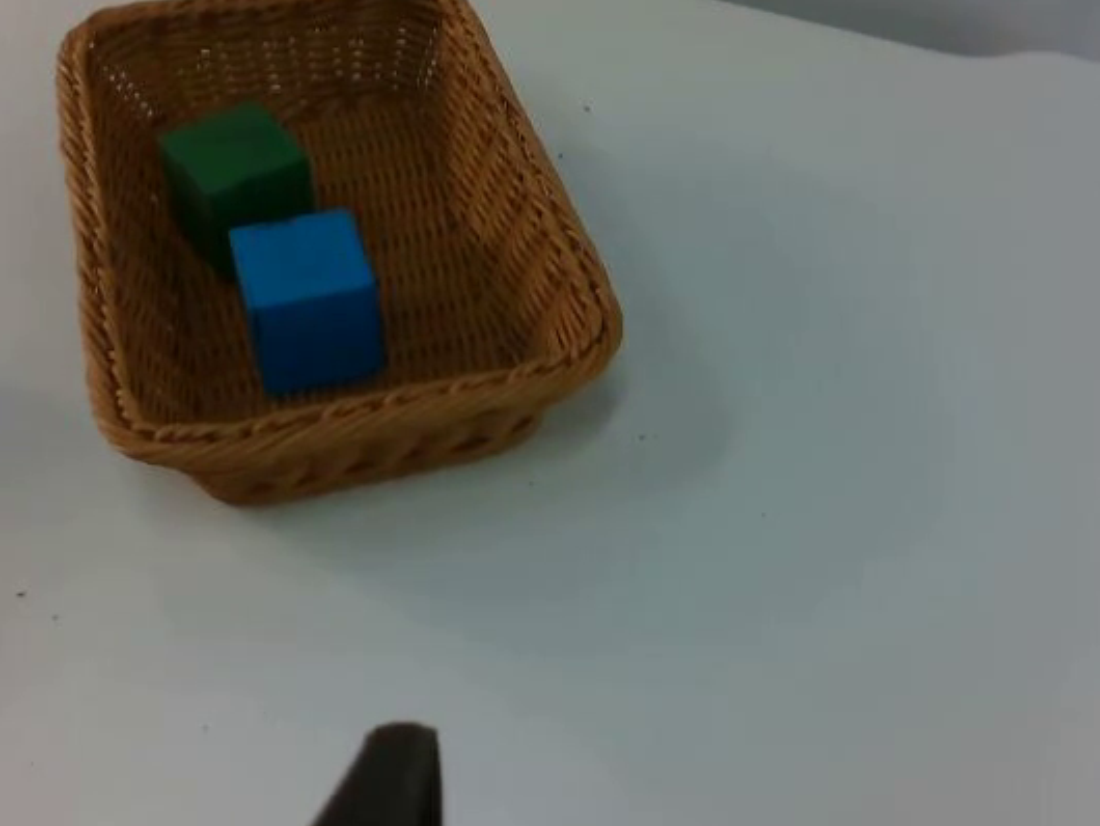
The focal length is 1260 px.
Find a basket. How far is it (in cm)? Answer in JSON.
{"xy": [353, 441], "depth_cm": 45.3}
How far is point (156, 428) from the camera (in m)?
0.44
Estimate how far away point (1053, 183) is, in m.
0.63
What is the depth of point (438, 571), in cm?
47.9
